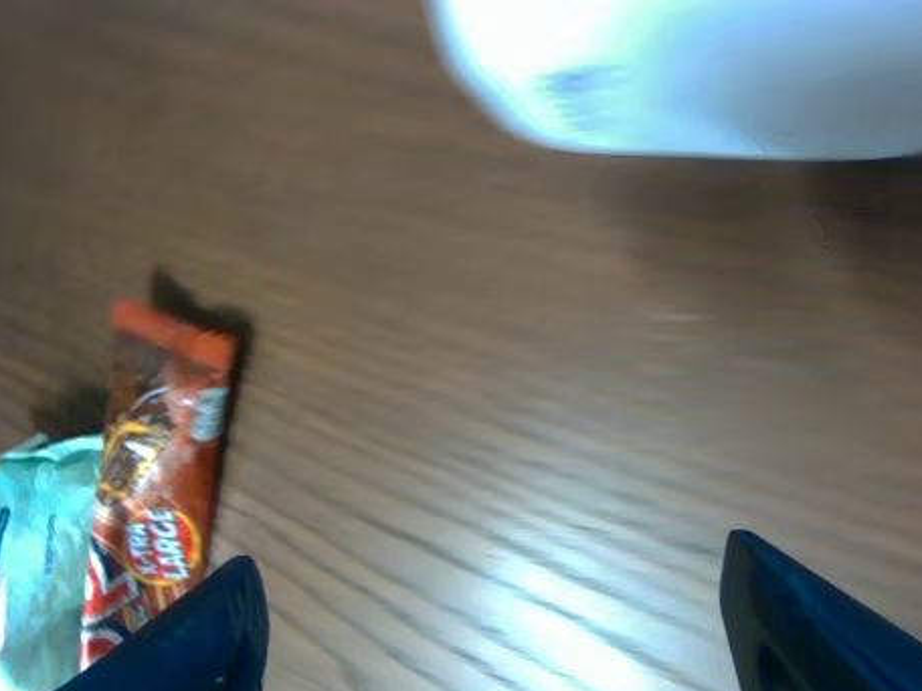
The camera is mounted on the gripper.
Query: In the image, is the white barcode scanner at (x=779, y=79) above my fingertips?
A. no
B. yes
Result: B.
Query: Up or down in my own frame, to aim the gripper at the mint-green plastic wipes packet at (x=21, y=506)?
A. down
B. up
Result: A.
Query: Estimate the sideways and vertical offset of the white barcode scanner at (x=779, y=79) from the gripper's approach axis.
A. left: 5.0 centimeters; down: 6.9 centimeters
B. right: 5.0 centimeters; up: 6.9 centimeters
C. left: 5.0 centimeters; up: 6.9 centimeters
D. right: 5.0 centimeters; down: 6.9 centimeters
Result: B.
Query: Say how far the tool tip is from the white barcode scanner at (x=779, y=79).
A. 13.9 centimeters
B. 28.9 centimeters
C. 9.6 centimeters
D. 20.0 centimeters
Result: C.
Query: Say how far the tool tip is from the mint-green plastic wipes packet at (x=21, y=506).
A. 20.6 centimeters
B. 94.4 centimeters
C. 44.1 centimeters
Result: A.
